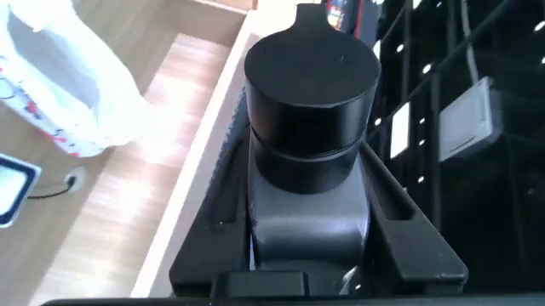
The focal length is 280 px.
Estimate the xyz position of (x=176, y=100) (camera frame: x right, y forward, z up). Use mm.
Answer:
(-252, 728, 136)

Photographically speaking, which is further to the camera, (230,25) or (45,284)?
(230,25)

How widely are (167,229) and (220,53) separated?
0.554m

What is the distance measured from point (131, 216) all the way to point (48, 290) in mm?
184

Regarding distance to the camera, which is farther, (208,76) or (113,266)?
(208,76)

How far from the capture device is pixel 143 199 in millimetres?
605

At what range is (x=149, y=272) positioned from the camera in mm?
430

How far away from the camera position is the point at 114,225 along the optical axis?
22.58 inches

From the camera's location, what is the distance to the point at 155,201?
1.990 feet

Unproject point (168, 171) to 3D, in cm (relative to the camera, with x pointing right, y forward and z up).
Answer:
(-24.1, 64.1, -4.4)

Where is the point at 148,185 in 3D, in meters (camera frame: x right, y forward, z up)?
(-0.278, 0.620, -0.075)

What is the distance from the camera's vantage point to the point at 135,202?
23.64 inches

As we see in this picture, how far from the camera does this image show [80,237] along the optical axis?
553 millimetres

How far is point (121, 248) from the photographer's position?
556 mm

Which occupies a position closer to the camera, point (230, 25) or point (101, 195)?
point (101, 195)

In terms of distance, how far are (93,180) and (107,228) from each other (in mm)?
115

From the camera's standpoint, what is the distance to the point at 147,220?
586mm

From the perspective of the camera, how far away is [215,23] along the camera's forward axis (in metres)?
0.847

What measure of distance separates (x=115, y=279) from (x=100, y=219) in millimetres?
125

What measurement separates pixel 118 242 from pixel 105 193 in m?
0.114

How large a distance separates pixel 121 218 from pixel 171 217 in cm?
18.2
